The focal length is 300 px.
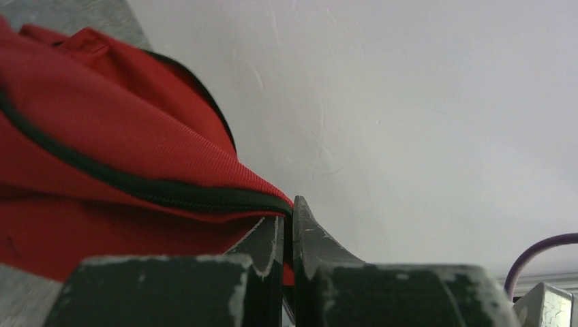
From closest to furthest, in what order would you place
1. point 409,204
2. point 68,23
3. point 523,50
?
point 68,23, point 523,50, point 409,204

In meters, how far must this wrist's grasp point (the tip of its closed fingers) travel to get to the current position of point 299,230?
0.054

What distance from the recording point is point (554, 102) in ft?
1.685

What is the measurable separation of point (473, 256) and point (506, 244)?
0.250 feet

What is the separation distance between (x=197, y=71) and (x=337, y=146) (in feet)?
1.115

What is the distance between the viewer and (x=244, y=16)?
1.826 ft

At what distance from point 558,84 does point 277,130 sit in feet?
1.695

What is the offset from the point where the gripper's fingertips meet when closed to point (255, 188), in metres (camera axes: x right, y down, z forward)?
(-0.014, -0.009, -0.026)

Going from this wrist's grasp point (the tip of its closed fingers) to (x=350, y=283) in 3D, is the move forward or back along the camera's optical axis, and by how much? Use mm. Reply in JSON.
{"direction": "back", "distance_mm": 118}

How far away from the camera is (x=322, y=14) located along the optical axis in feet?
1.732

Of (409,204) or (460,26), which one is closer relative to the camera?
(460,26)

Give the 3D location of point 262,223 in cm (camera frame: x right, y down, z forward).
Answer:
(-1.1, 2.0, 10.3)

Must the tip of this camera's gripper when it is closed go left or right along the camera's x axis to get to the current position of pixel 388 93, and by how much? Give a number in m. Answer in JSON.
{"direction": "right", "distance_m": 0.185}

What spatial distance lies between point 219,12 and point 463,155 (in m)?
0.560

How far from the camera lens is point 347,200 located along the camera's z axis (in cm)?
69.9

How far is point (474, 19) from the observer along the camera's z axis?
482 mm

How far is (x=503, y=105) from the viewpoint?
21.02 inches

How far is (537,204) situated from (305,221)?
713 mm

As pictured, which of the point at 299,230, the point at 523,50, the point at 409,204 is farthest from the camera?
the point at 409,204

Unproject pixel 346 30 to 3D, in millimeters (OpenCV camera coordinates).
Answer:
(96, -242, 532)

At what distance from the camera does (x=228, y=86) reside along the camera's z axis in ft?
2.050

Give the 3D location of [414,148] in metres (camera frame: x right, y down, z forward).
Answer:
(0.248, -0.034, 0.607)

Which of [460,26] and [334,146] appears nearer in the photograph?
[460,26]

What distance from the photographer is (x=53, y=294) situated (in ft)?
1.095

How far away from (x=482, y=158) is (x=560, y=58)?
0.204 m

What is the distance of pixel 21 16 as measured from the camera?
37.7 centimetres

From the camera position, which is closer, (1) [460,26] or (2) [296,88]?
(1) [460,26]
